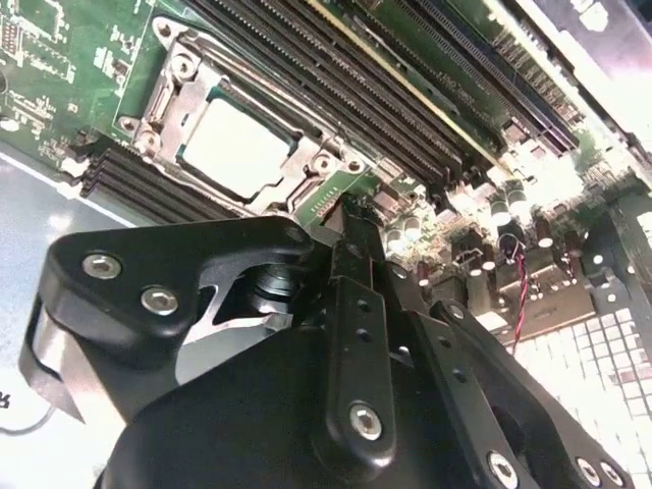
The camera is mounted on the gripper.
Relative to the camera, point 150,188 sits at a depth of 22.0 cm.
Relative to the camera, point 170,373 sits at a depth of 7.0 cm.
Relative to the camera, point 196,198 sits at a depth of 21.8 cm.
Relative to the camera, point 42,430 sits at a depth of 17.1 cm.
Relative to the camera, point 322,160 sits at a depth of 18.1 cm.
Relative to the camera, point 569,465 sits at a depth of 7.4 cm.
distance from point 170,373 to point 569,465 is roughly 7.5 cm
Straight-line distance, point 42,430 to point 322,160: 16.8 cm.
